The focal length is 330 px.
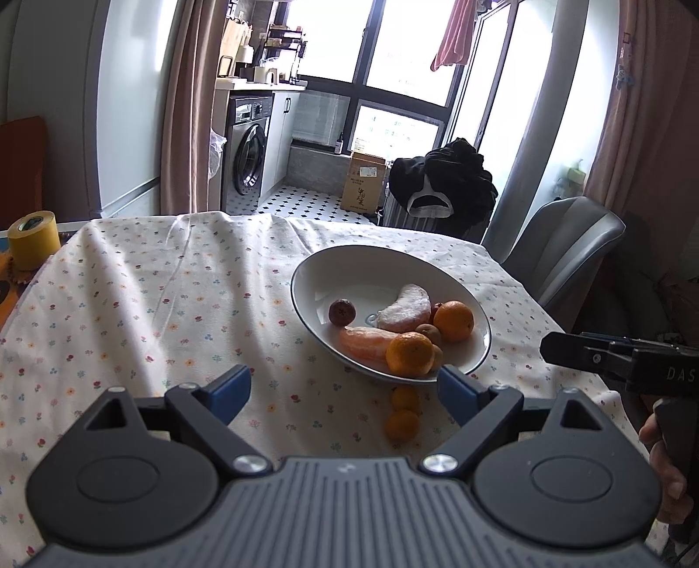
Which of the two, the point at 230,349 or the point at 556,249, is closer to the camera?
the point at 230,349

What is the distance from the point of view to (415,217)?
1.271 meters

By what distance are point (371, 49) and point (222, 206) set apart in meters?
1.865

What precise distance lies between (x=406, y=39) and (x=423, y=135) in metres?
0.902

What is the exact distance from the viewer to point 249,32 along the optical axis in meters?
1.871

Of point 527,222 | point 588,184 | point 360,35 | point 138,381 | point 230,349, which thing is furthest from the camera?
point 360,35

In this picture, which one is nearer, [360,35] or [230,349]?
[230,349]

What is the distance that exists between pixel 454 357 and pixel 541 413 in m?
0.225

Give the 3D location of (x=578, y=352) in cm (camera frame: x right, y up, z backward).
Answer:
(13.1, -3.4, -14.5)

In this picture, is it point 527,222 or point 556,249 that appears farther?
point 527,222

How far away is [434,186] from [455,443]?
125.8 centimetres

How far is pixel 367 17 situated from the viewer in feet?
6.570

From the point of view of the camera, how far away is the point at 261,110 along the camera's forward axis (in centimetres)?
165.4

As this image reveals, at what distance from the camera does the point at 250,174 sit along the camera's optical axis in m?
1.840

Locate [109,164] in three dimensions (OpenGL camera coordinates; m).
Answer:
(-0.669, 0.363, -0.692)

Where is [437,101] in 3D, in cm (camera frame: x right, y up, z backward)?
(79.1, 162.9, -235.4)

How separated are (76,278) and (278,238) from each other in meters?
0.280

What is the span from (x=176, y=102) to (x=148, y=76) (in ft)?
0.567

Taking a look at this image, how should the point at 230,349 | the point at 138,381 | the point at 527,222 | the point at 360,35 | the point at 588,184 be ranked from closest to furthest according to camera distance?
the point at 138,381
the point at 230,349
the point at 588,184
the point at 527,222
the point at 360,35

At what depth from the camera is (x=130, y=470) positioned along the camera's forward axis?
1.91 inches

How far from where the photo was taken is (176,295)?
1.007ft

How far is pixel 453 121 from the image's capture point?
231.4 cm

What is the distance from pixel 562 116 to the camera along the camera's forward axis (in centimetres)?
93.9
